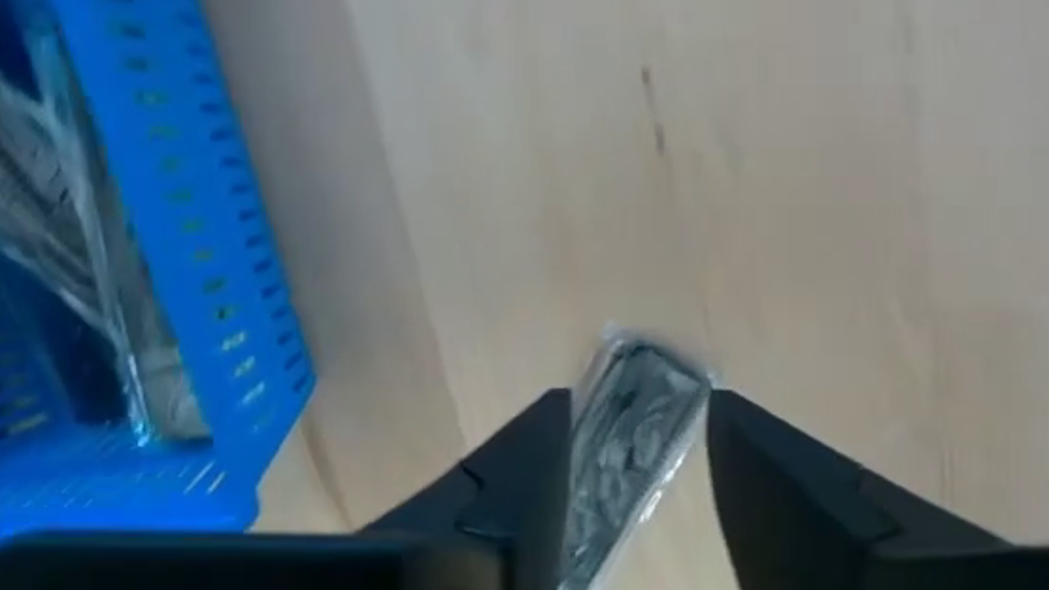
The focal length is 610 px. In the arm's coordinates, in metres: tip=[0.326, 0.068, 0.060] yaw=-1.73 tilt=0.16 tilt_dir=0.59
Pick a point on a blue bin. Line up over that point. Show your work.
Blue bin: pixel (66, 474)
Spot straight below the gripper: (643, 322)
Offset right in the picture ≈ -0.163 m
Offset up in the picture ≈ -0.041 m
Picture right, in the arm's axes = (cos(yaw), sin(yaw)) = (cos(-1.73), sin(-1.73)) = (-0.159, -0.987)
Picture up, in the arm's axes = (-sin(yaw), cos(yaw)) = (0.987, -0.159)
Move = offset right · picture right + offset up · picture up = -0.163 · (-0.159, -0.987) + (-0.041) · (0.987, -0.159) = (-0.015, 0.167) m
Target = tip + move = (0.326, 0.068) + (-0.015, 0.167) = (0.311, 0.235) m
Distance to move = √((-0.015)² + 0.167²) = 0.168 m
Already lined up (within 0.02 m)? 0.168 ≥ 0.02, so no
